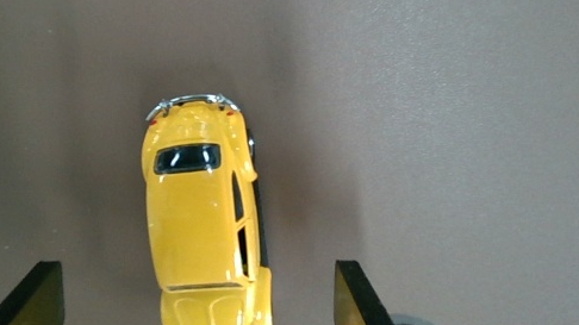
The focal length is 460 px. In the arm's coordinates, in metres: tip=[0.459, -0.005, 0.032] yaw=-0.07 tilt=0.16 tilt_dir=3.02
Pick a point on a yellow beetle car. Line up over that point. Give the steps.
Yellow beetle car: at (204, 235)
Where the gripper would land: (204, 260)
Offset right in the image ≈ 0.000 m
Offset up in the image ≈ 0.010 m
Image right, in the arm's axes = (cos(yaw), sin(yaw)) = (cos(-0.07), sin(-0.07)) = (0.998, -0.070)
Image up, in the arm's axes = (-sin(yaw), cos(yaw)) = (0.070, 0.998)
Move = offset right · image right + offset up · image up = 0.000 · (0.998, -0.070) + 0.010 · (0.070, 0.998) = (0.001, 0.010) m
New position = tip + move = (0.459, -0.005) + (0.001, 0.010) = (0.460, 0.005) m
Distance to move = √(0.001² + 0.010²) = 0.010 m
Already lined up (within 0.02 m)? 0.010 < 0.02, so yes
